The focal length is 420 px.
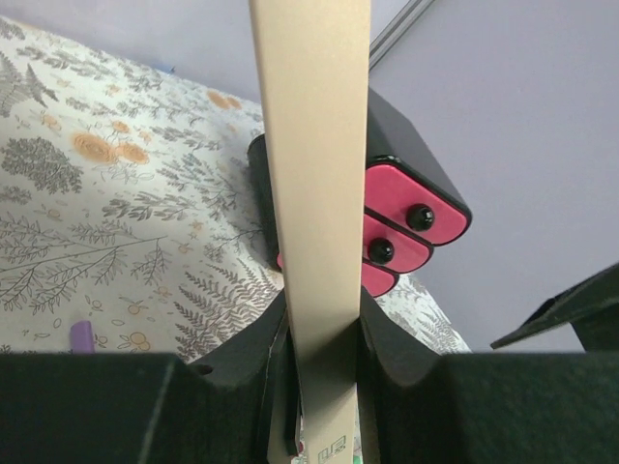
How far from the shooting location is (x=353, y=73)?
0.069 metres

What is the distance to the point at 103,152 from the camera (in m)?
0.409

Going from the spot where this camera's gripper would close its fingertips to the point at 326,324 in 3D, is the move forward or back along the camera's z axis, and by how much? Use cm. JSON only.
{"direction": "back", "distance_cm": 4.4}

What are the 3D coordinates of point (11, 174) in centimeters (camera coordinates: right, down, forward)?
(-22.5, -4.3, 32.5)

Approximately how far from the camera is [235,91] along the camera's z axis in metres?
0.723

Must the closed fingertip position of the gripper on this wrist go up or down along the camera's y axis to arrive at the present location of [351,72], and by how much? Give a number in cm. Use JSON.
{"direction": "up", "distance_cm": 4.7}

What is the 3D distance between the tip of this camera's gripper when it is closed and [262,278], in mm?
303

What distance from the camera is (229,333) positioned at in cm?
36.6

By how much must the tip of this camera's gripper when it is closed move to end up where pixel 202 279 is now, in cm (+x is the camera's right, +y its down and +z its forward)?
(-10.4, 2.4, 23.8)

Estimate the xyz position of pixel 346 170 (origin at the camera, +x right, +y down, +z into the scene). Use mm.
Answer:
(7, -12, 79)

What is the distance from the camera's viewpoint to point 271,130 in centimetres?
7.2

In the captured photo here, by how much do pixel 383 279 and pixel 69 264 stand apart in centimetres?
34.4

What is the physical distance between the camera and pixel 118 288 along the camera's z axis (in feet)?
1.055

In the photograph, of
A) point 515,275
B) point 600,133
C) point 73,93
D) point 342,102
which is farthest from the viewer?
point 515,275

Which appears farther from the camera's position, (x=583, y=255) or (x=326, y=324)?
(x=583, y=255)

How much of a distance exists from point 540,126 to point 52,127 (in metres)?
0.705

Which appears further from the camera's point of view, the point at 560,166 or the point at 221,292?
the point at 560,166

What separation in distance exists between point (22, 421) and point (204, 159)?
1.685ft

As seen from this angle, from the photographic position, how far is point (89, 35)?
20.03 inches

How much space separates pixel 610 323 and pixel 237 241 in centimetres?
34.6

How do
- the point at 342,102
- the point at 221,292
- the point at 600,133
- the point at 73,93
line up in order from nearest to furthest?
1. the point at 342,102
2. the point at 221,292
3. the point at 73,93
4. the point at 600,133

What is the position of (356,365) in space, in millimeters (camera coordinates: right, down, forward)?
(14, 38, 118)

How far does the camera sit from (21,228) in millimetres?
302

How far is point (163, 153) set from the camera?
0.473m

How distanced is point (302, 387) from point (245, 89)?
2.236 feet

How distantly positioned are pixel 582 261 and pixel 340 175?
745 millimetres

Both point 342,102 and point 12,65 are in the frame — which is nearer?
point 342,102
